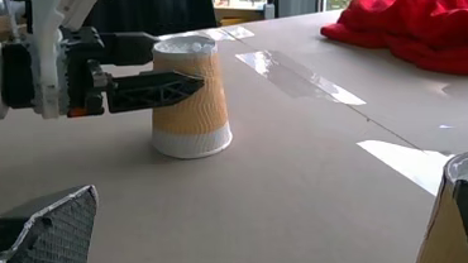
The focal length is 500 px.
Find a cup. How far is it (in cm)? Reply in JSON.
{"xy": [191, 128], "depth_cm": 39.1}
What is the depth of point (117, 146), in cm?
43.0
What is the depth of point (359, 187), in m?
0.354
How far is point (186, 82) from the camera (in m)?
0.372
